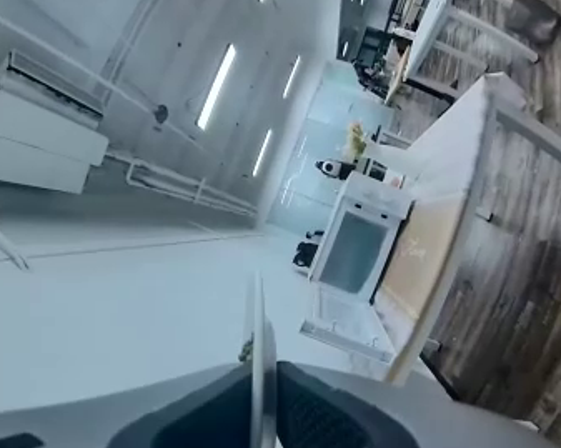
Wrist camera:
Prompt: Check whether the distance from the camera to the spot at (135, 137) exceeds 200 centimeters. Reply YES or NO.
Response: YES.

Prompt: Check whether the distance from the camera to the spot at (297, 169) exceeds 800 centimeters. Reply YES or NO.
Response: NO.

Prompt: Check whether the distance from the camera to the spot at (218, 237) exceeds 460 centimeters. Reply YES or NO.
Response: NO.

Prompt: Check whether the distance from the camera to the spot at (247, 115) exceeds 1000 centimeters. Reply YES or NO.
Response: NO.

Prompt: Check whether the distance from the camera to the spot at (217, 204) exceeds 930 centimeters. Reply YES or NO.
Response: NO.

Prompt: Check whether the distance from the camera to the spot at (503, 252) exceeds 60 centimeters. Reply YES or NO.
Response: YES.

